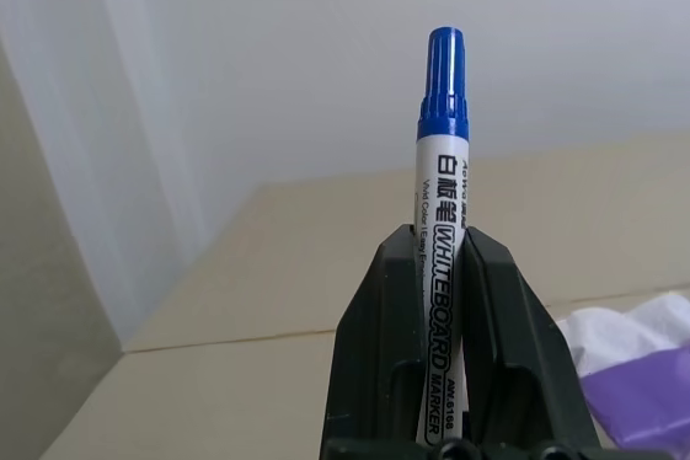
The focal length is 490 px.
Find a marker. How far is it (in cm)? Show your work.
Location: (440, 230)
Opposite edges: (416, 236), (464, 236)
Span in the image = 464 - 416 = 48 px
Physical span ≈ 1.2 cm
Distance = focal length · physical span / span in the image = 490 · 1.2 / 48 = 12.2 cm
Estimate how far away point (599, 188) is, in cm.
67.1
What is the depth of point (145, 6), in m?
0.842
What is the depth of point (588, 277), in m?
0.470
